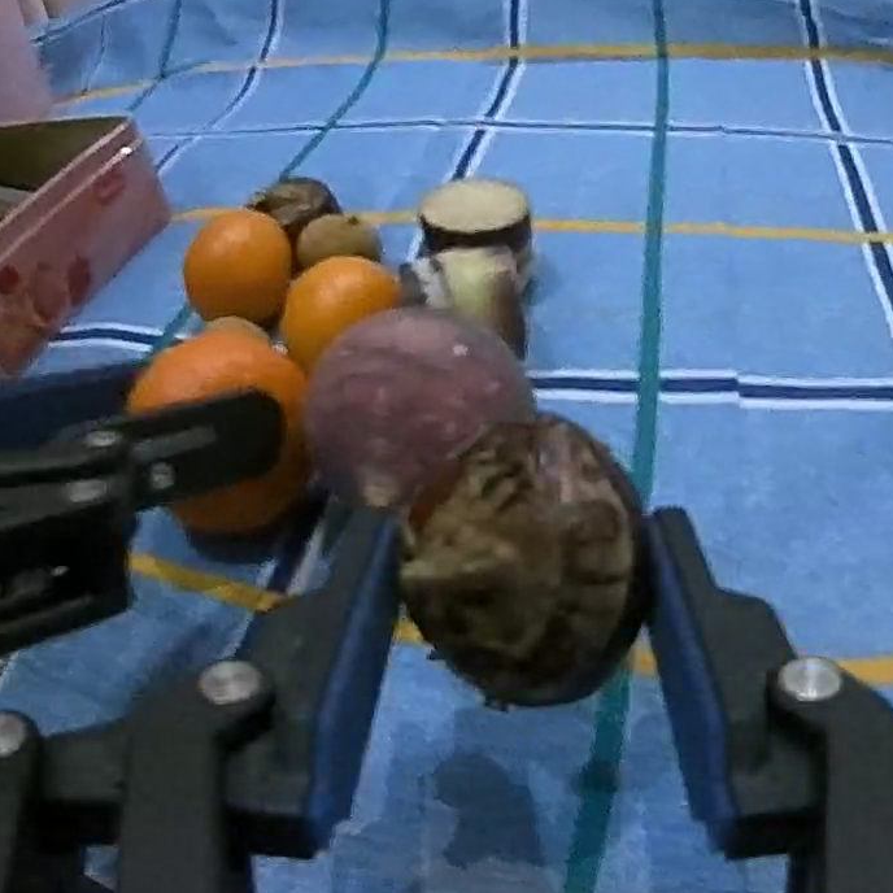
1. Is the wrinkly brown fruit at 526,589 more than 0.07 metres wide from edge to edge?
No.
2. Which horizontal direction in the frame leads the wrinkly brown fruit at 526,589 to the smaller orange at 331,296?
Left.
3. So to get the big orange at 223,361 to the wrinkly brown fruit at 526,589, are we moving it closer to the camera or farther from the camera?
Closer.
4. The wrinkly brown fruit at 526,589 won't move. To reach it, does the big orange at 223,361 go up or down in the image?
Down.
5. In the picture, is the wrinkly brown fruit at 526,589 further left or further right than the big orange at 223,361?
Right.
